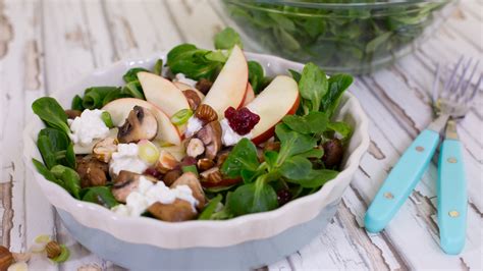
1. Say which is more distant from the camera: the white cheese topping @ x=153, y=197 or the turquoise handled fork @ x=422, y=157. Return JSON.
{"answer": "turquoise handled fork"}
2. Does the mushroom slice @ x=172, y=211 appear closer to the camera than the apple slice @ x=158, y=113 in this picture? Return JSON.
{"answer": true}
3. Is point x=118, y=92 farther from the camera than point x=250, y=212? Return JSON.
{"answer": true}
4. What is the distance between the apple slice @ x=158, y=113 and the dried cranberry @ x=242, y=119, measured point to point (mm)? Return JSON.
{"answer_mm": 68}
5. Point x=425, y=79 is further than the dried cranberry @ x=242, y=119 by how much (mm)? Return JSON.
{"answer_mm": 232}
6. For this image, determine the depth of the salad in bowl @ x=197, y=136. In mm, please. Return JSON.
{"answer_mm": 689}
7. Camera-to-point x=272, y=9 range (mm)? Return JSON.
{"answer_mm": 848}
